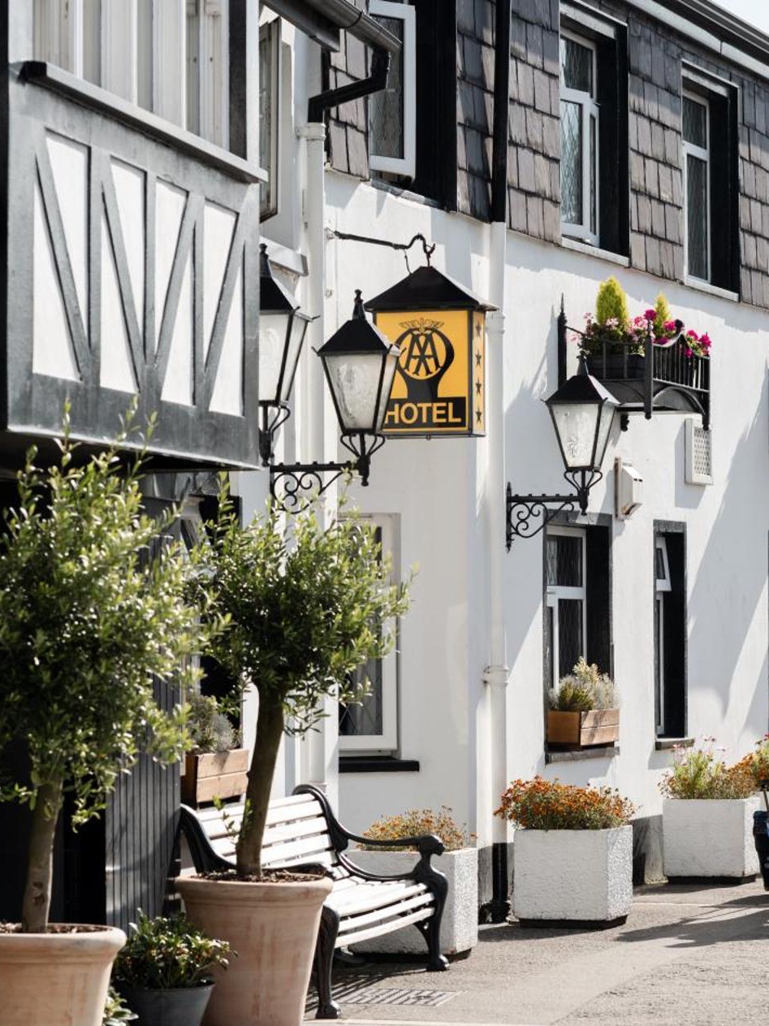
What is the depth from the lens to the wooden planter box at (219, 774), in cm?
1157.0
